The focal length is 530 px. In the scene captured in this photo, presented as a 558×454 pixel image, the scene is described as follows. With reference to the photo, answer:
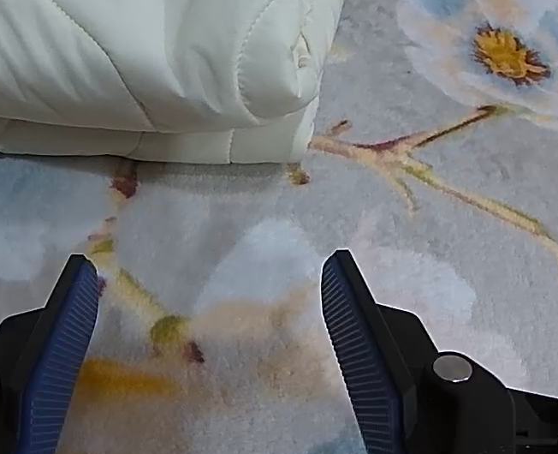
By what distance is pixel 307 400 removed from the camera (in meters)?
0.170

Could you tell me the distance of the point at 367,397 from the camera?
3.71 inches

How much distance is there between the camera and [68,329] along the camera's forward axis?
0.318 feet

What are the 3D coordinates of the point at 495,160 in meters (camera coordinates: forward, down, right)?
(0.244, -0.029, 0.108)

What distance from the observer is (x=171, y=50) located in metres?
0.145

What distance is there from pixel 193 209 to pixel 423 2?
0.203m

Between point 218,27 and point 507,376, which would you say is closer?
point 218,27

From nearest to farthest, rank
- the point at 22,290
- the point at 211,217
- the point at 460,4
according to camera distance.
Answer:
the point at 22,290 < the point at 211,217 < the point at 460,4

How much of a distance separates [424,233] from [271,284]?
0.069 m

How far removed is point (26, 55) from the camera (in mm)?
146

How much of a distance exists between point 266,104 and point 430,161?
0.383 feet

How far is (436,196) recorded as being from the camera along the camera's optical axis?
0.227 m

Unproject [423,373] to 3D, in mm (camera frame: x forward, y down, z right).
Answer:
(85, 25, 25)

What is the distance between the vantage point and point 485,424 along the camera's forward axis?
72 mm

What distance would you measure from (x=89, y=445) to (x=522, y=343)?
0.162m

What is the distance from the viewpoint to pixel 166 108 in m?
0.152

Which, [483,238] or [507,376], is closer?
[507,376]
